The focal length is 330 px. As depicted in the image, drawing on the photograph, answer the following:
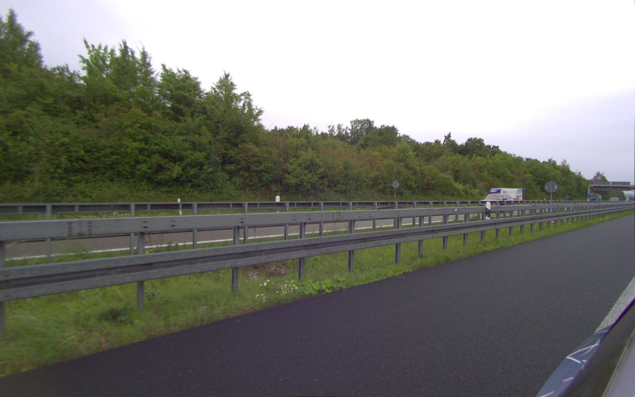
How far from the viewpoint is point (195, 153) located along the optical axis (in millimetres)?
21309

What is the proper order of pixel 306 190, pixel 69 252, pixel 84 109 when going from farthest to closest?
1. pixel 306 190
2. pixel 84 109
3. pixel 69 252

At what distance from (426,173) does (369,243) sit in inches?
1391

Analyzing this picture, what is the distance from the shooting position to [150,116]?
21235mm

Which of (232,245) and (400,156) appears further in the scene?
(400,156)

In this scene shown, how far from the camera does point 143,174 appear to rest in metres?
20.0

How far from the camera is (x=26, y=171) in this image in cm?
1712

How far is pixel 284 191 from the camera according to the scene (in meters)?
26.5

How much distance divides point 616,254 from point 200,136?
20882 mm

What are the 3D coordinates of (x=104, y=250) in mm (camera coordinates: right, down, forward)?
(-4527, 1174, 7127)

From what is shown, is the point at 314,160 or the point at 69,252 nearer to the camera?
the point at 69,252

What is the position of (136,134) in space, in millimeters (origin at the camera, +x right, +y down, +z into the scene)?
(-10550, -3469, 19543)

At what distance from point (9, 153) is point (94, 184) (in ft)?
12.3

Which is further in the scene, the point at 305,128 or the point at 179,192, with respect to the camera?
the point at 305,128

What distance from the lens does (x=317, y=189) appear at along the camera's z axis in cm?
2901

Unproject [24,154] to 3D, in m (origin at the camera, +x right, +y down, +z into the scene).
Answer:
(-14.13, -1.91, 16.07)

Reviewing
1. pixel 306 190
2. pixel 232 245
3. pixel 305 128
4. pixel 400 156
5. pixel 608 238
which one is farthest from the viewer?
pixel 400 156

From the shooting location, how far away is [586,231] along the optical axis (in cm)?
1460

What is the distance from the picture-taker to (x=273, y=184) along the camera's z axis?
25744mm

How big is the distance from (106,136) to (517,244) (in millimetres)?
20560

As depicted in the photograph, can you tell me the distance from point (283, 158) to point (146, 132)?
10.1 m

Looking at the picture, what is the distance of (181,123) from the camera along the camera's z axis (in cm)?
2154

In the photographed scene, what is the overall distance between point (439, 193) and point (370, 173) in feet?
44.2
